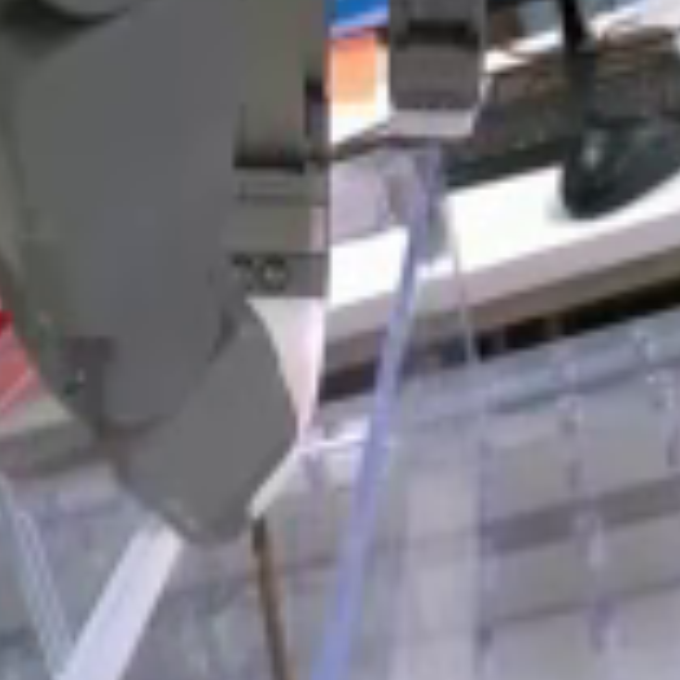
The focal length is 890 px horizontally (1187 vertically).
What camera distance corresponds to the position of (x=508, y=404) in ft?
0.860

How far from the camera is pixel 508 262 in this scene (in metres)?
0.558

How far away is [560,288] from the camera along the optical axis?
1.840 feet

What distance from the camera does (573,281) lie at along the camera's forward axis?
21.87 inches

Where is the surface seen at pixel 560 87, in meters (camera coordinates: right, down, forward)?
(0.212, -0.183, 0.829)

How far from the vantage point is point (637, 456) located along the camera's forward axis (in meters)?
0.223

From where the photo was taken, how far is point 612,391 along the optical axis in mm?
249

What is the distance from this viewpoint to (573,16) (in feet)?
3.063

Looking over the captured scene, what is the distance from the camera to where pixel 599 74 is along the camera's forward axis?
0.813 m

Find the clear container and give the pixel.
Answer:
[398, 456]
